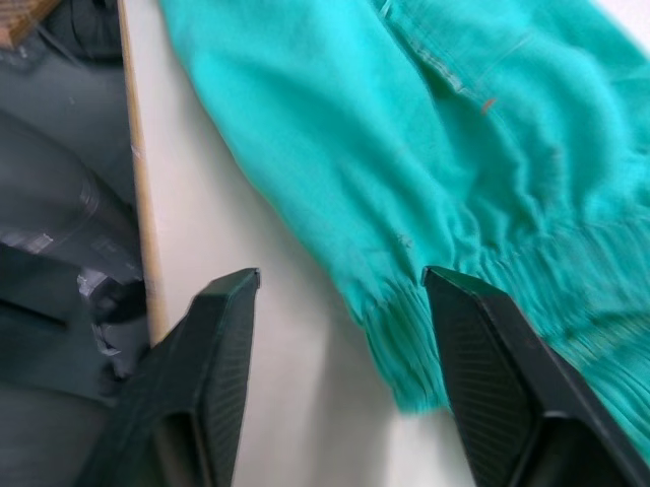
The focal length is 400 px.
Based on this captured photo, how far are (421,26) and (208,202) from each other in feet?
0.328

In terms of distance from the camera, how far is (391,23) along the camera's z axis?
5.73 inches

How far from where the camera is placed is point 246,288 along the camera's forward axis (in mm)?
84

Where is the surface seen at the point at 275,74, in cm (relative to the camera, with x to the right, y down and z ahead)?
(-1.7, -5.8, 13.8)

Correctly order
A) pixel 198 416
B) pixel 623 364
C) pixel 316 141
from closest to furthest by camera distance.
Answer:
pixel 198 416 < pixel 623 364 < pixel 316 141

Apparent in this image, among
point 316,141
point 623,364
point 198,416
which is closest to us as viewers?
point 198,416

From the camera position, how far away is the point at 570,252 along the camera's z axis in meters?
0.107

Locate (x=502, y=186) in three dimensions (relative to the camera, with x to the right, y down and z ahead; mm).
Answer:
(52, -16, 117)

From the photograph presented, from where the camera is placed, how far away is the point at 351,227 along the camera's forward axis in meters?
0.118

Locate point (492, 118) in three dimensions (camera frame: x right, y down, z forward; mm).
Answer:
(52, -38, 124)

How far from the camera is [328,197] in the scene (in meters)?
0.123

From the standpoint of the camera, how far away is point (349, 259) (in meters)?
0.112

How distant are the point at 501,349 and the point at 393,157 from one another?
0.073 metres

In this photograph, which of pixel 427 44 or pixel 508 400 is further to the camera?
pixel 427 44

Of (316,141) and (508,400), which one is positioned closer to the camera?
(508,400)

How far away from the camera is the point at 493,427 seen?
0.067 metres

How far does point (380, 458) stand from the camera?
0.340ft

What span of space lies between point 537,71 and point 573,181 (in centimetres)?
4.1

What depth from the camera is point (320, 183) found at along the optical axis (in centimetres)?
12.6

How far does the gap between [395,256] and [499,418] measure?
2.15 inches

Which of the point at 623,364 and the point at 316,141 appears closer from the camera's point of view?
the point at 623,364

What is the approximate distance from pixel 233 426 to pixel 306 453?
41 mm

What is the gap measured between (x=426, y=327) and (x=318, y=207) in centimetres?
4.7
